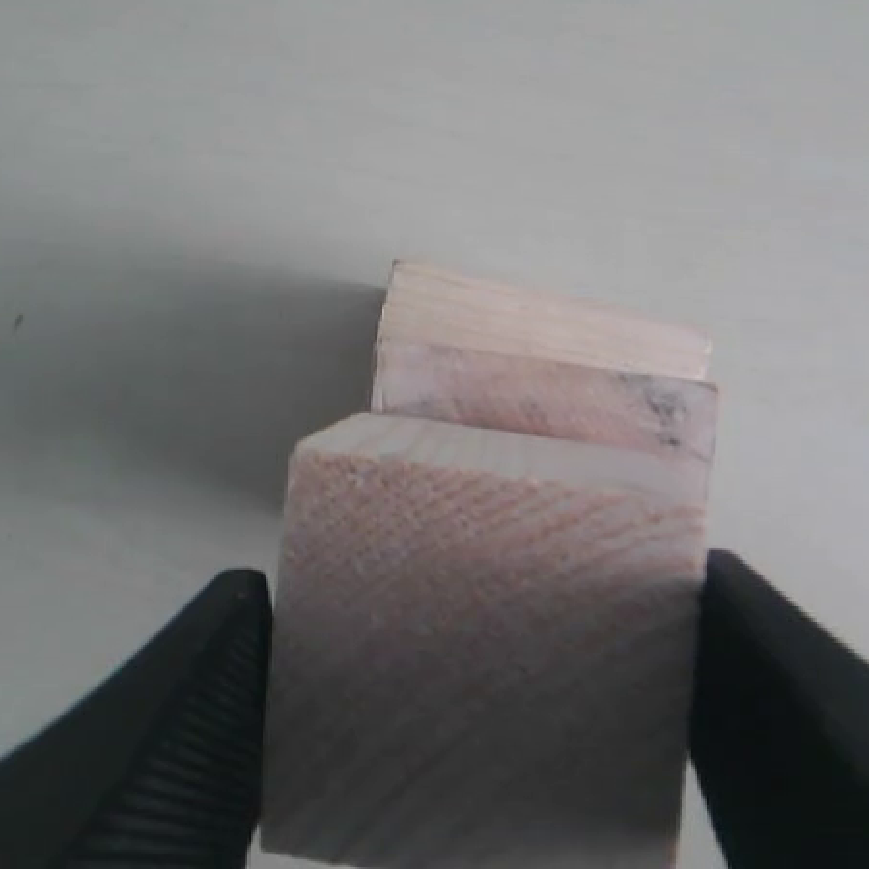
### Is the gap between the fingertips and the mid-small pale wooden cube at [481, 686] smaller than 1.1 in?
yes

